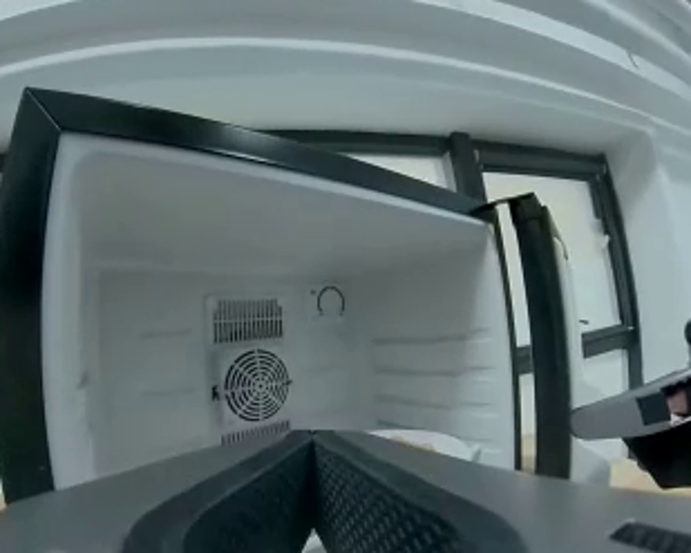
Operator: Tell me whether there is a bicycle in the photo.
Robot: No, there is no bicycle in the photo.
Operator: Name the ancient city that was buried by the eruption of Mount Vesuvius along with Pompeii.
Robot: Herculaneum was buried along with Pompeii when Mount Vesuvius erupted in 79 AD.
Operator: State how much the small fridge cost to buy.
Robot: I can't tell what the fridge cost from a photo.
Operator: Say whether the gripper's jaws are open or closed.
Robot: The gripper looks closed, with its two textured fingers meeting at their tips.
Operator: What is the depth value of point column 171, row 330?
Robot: roughly 31.7 cm
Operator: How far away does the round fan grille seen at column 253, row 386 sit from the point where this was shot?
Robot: roughly 35.6 cm
